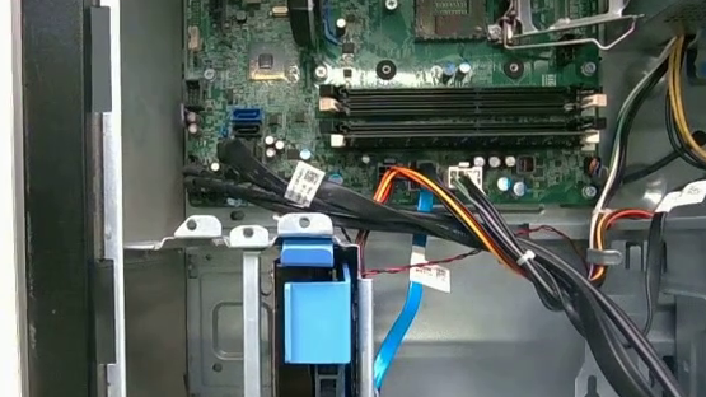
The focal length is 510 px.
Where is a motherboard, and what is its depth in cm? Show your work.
Location: (345, 52)
Edges: (186, 69), (598, 69)
Size in pixels = 598 − 186 = 412 px
Actual size ≈ 24.1 cm
Depth = focal length × actual size ÷ size in pixels = 510 × 24.1 ÷ 412 = 29.8 cm
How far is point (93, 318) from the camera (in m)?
0.150
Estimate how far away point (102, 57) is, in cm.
15.0
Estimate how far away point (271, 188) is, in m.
0.241
